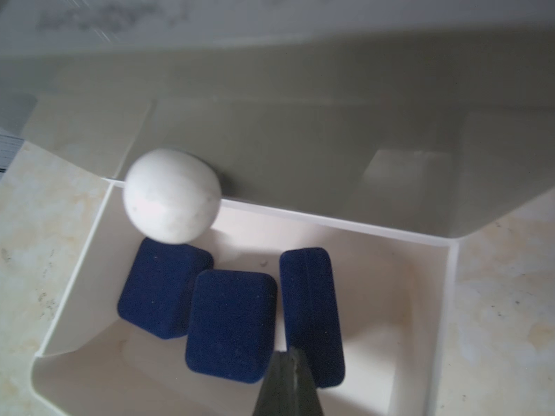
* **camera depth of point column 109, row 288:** 6.4 inches
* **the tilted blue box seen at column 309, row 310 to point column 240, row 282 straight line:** 2.1 inches
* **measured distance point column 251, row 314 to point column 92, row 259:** 4.1 inches
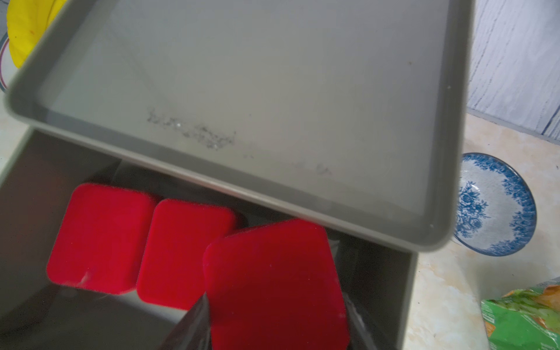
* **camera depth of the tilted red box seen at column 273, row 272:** 3.1 inches
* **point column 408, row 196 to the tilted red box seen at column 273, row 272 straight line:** 2.5 inches
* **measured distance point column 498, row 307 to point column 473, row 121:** 10.2 inches
